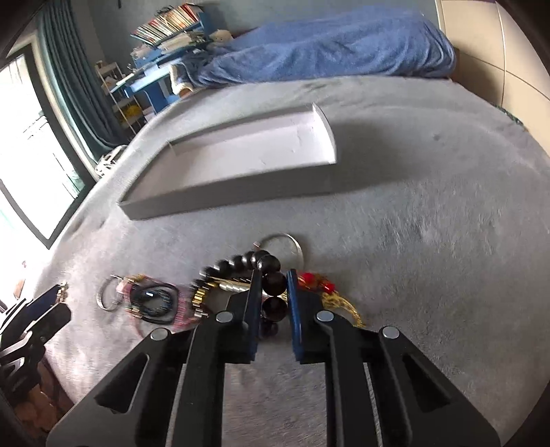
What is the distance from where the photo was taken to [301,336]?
0.07 meters

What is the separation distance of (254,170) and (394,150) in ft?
0.63

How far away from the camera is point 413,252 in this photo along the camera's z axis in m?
0.14

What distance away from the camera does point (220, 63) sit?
0.78 meters

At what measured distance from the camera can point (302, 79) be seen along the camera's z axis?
739 millimetres

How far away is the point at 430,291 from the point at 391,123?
0.980ft

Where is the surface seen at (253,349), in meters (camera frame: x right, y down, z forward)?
(-0.007, 0.045, 0.067)

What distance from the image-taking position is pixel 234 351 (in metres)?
0.07

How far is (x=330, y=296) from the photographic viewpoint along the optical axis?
13.7 centimetres

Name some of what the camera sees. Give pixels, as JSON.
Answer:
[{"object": "silver ring", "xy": [285, 242]}, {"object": "small hoop", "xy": [108, 296]}, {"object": "black bead bracelet", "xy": [272, 279]}, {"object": "gold chain", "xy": [323, 287]}]

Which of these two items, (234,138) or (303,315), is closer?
(303,315)

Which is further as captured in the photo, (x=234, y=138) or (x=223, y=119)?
(x=223, y=119)

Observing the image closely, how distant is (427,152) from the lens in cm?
21.9

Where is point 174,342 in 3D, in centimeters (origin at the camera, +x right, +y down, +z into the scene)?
(-3.8, 4.6, 6.7)

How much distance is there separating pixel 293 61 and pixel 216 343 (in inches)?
38.96

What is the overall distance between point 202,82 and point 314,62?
21.04 inches

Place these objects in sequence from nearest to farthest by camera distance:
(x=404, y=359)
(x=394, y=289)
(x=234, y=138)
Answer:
(x=404, y=359) → (x=394, y=289) → (x=234, y=138)

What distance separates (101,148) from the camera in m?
1.35
